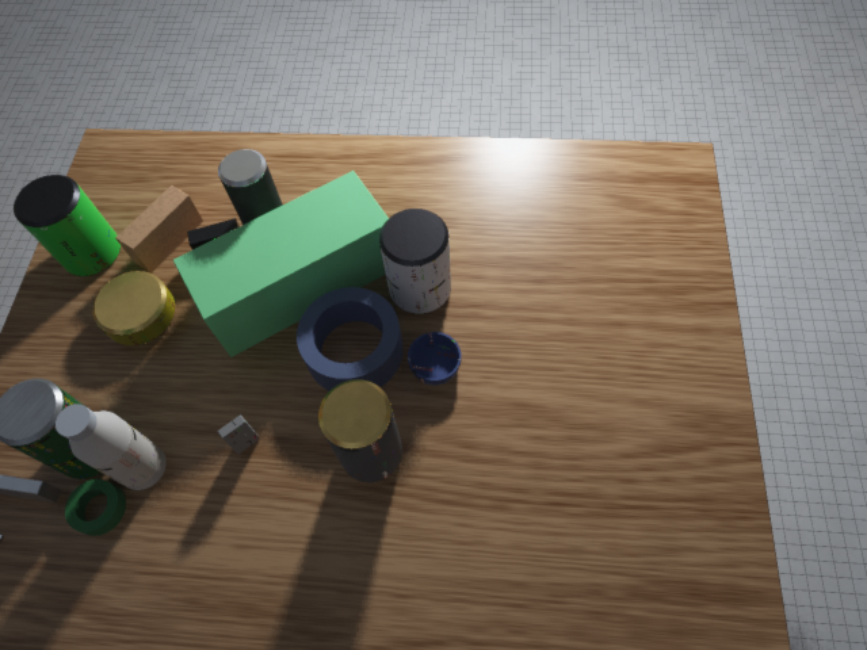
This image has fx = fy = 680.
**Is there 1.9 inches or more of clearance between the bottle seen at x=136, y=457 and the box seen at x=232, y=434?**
Yep

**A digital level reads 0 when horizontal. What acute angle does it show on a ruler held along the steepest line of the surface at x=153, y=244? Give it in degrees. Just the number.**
90

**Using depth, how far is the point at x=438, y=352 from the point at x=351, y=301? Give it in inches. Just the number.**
4.4

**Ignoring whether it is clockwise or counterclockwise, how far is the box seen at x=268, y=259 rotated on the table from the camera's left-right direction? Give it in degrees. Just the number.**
32

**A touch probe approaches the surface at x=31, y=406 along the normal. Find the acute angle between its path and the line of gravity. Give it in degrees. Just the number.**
0

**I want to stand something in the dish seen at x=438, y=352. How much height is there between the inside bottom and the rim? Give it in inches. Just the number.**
0.7

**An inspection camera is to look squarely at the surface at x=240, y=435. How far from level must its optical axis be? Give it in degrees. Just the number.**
1

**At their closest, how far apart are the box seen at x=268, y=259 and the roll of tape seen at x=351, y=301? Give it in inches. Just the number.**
0.5

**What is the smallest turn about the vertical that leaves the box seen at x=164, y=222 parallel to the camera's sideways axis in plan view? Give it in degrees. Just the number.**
55

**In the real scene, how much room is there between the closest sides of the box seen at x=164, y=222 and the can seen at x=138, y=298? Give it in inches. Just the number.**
0.6

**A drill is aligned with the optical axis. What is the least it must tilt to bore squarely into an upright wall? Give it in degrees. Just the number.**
62

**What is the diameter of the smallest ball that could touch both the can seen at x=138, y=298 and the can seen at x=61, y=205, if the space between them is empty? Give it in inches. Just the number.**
1.7

